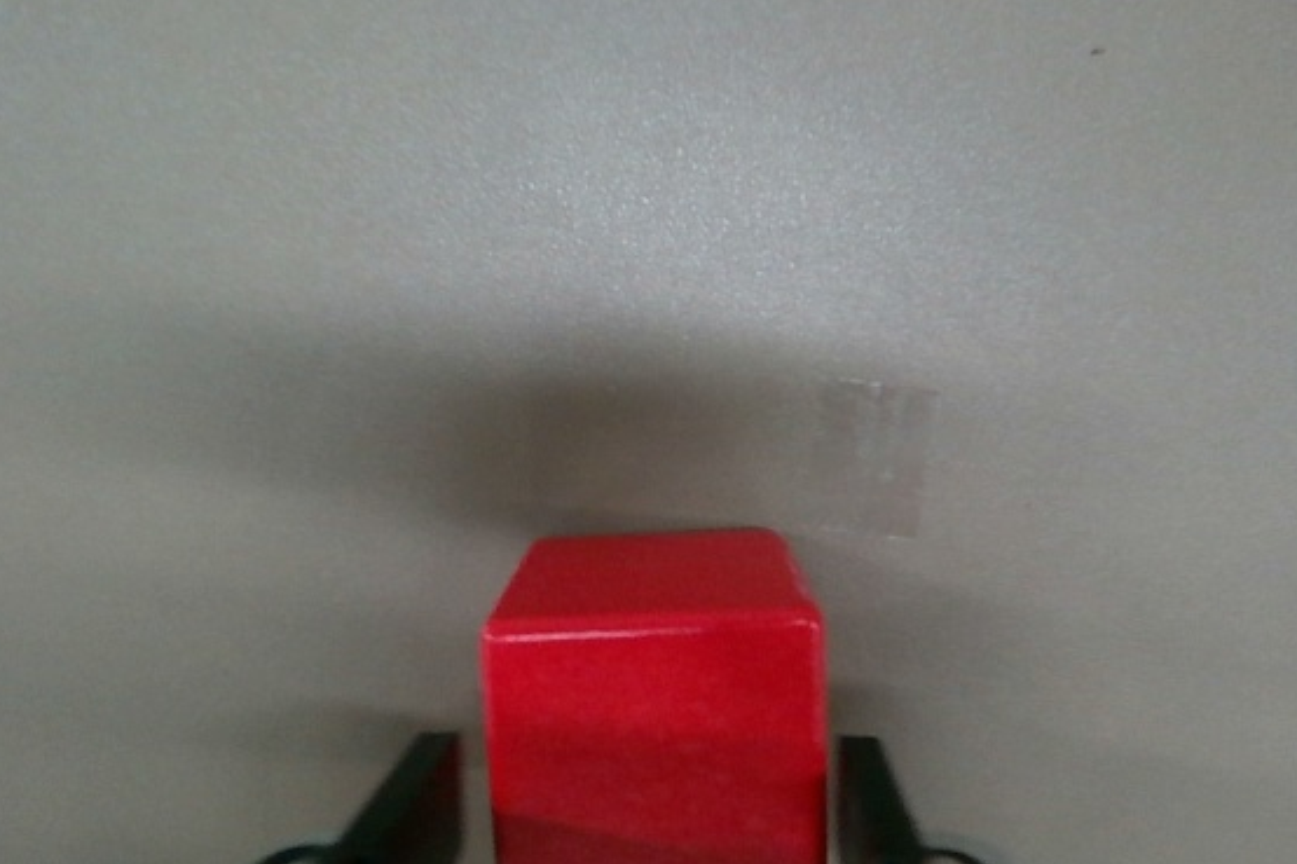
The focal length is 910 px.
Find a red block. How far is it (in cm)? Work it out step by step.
Position in the image: (654, 663)
Opposite edges: (488, 737), (825, 721)
Size in the image = sqrt((825 - 488)**2 + (737 - 721)**2) = 337 px
Real size ~ 4.9 cm
Depth = focal length * real size / size in the image = 910 * 4.9 / 337 = 13.2 cm
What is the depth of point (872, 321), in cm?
17.2
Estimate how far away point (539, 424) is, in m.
0.172
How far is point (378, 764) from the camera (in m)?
0.179
